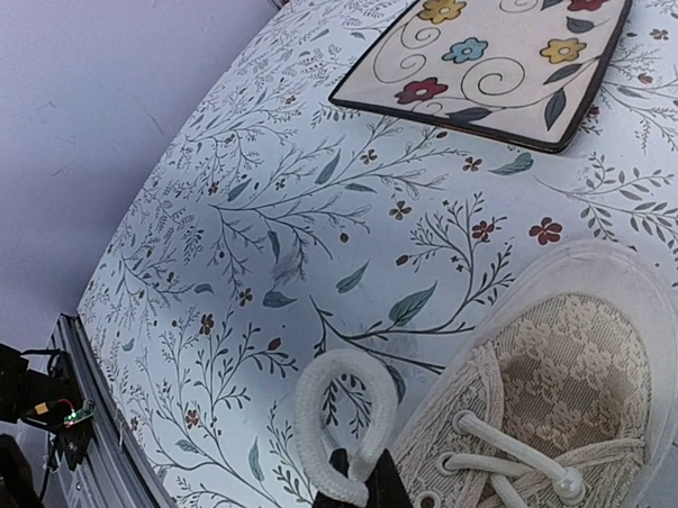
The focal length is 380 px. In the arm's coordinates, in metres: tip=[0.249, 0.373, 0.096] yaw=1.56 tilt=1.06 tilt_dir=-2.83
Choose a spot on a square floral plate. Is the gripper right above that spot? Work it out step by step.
Square floral plate: pixel (506, 70)
Where the gripper would land: (411, 464)
Offset right in the picture ≈ 0.082 m
Offset up in the picture ≈ 0.236 m
Picture right, in the arm's axes = (cos(yaw), sin(yaw)) = (cos(1.56), sin(1.56)) = (0.011, 1.000)
Picture up, in the arm's axes = (-sin(yaw), cos(yaw)) = (-1.000, 0.011)
Move = offset right × picture right + offset up × picture up = 0.082 × (0.011, 1.000) + 0.236 × (-1.000, 0.011) = (-0.235, 0.085) m
Goal = tip + move = (0.249, 0.373) + (-0.235, 0.085) = (0.014, 0.458) m
Distance to move = √((-0.235)² + 0.085²) = 0.250 m
Lined up (within 0.02 m)? 0.250 ≥ 0.02, so no
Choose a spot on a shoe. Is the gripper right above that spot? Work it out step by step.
Shoe: pixel (541, 435)
Where the gripper would land: (411, 464)
Offset right in the picture ≈ 0.043 m
Offset up in the picture ≈ 0.005 m
Picture right, in the arm's axes = (cos(yaw), sin(yaw)) = (cos(1.56), sin(1.56)) = (0.011, 1.000)
Picture up, in the arm's axes = (-sin(yaw), cos(yaw)) = (-1.000, 0.011)
Move = offset right × picture right + offset up × picture up = 0.043 × (0.011, 1.000) + 0.005 × (-1.000, 0.011) = (-0.005, 0.043) m
Goal = tip + move = (0.249, 0.373) + (-0.005, 0.043) = (0.244, 0.416) m
Distance to move = √((-0.005)² + 0.043²) = 0.043 m
Lined up (within 0.02 m)? 0.043 ≥ 0.02, so no
